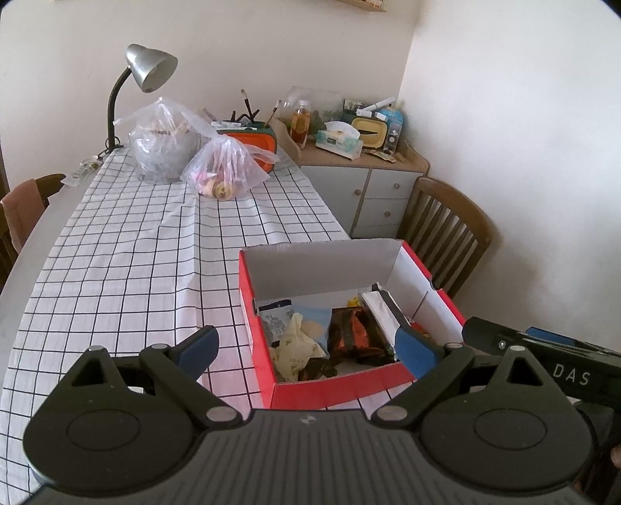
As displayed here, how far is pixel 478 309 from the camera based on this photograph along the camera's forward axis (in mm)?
979

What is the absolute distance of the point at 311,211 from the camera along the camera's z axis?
724 mm

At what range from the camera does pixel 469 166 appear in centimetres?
94.4

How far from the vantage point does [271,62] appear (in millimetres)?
940

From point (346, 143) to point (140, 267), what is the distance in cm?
82.2

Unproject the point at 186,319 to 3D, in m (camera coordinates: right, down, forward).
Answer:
(-0.182, 0.091, 0.406)

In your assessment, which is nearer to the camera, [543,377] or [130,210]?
[543,377]

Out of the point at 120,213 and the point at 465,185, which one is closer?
the point at 120,213

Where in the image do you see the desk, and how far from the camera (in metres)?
(136, 249), 0.506 metres

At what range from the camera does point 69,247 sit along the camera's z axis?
465 millimetres

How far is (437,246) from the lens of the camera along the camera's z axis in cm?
110.5

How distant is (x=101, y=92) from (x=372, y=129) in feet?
3.62

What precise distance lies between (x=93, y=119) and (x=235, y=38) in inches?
24.44

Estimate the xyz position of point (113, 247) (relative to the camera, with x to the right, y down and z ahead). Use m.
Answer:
(-0.392, -0.023, 0.495)

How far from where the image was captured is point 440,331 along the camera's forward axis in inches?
15.82

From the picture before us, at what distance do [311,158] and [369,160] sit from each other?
0.828 ft

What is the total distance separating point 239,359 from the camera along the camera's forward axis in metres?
0.38

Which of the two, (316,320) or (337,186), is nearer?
(316,320)
